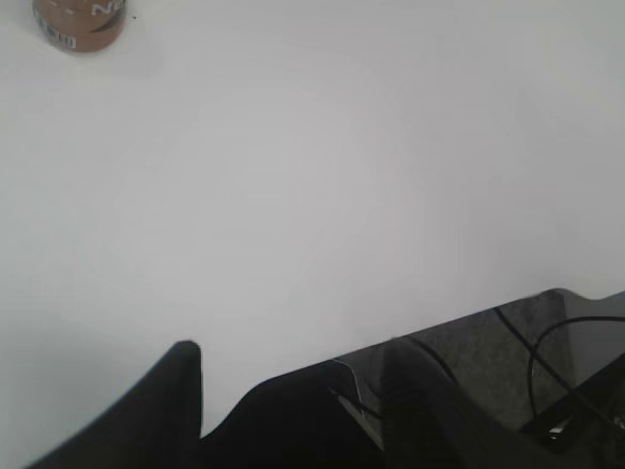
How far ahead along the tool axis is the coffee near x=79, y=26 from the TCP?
About 22.9 cm along the axis.
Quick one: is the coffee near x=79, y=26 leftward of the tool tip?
Yes
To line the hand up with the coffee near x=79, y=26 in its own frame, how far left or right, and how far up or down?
The gripper should go 12.1 cm left and 7.8 cm up.
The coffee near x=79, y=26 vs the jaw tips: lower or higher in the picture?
The coffee near x=79, y=26 is higher in the picture.
